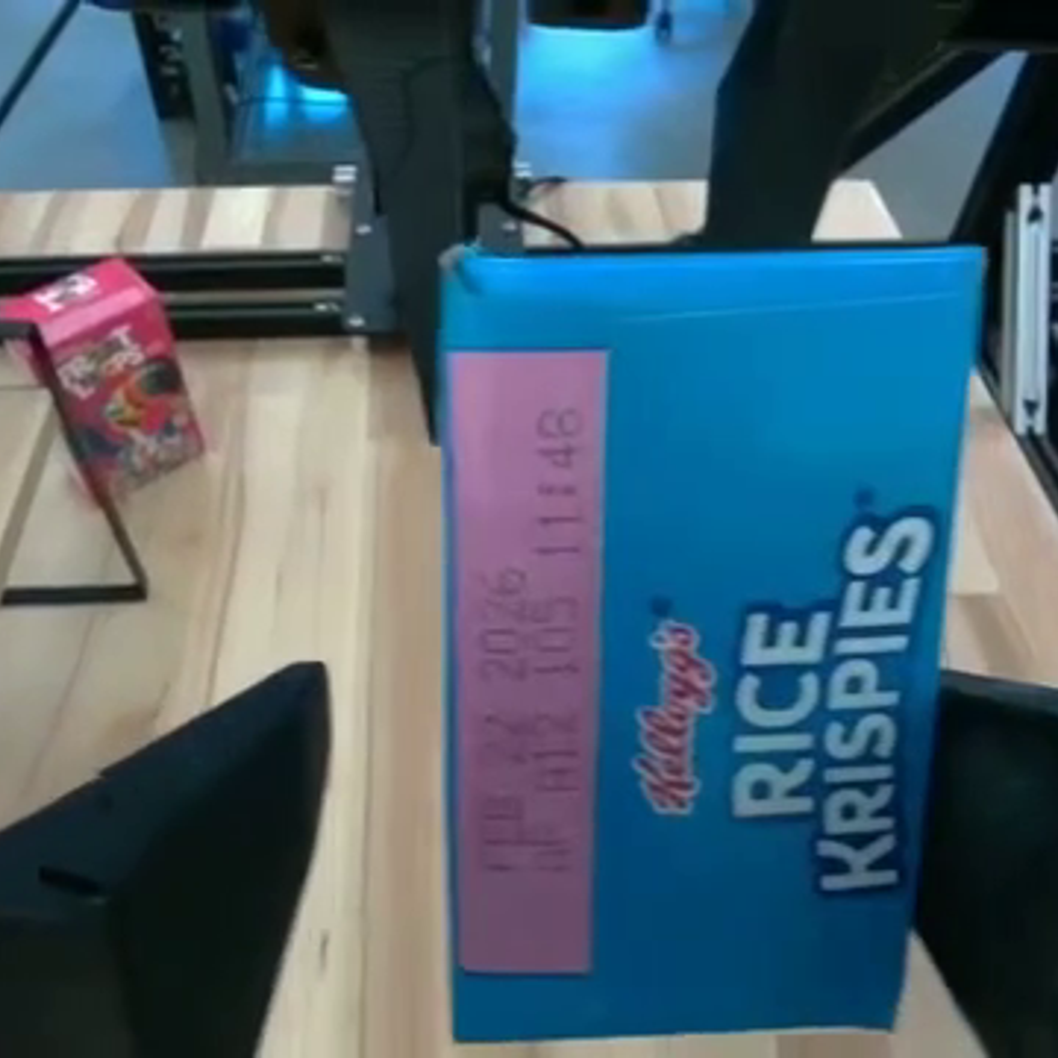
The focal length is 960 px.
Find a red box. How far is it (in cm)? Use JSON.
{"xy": [101, 318], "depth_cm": 47.1}
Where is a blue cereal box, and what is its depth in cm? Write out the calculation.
Location: (700, 409)
Endpoints: (448, 647), (939, 640)
Size in pixels = sqrt((939 - 448)**2 + (647 - 640)**2) = 491 px
Real size ~ 4.4 cm
Distance = focal length * real size / size in pixels = 960 * 4.4 / 491 = 8.6 cm
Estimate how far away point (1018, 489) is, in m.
0.58
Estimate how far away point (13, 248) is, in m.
0.69
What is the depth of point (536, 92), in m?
2.79
